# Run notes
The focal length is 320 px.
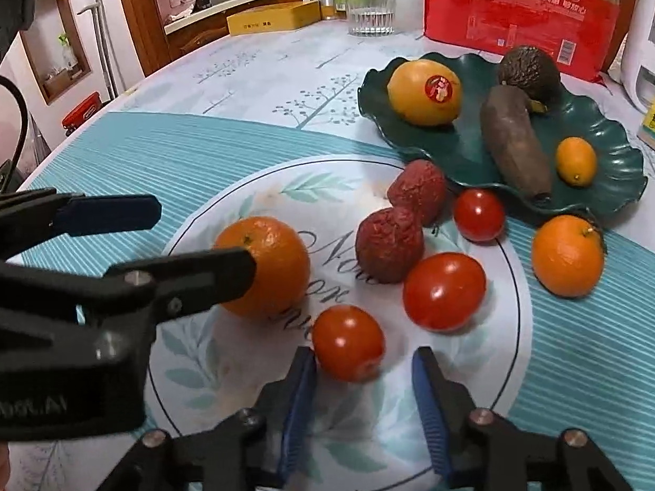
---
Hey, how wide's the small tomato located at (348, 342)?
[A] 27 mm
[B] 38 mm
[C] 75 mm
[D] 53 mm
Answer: A
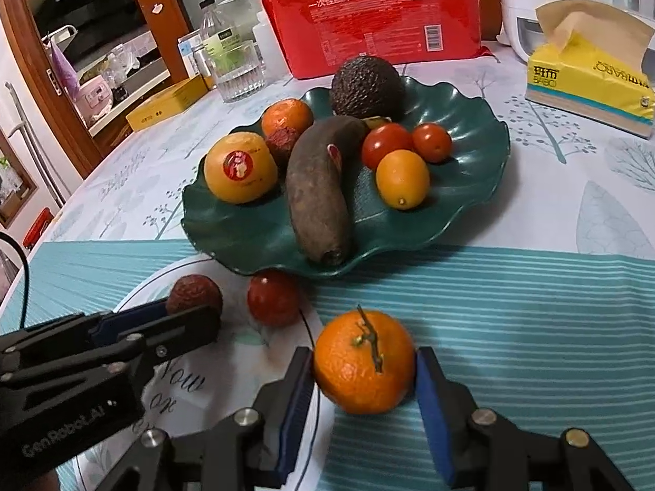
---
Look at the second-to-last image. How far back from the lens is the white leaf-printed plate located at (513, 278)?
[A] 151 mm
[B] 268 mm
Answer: A
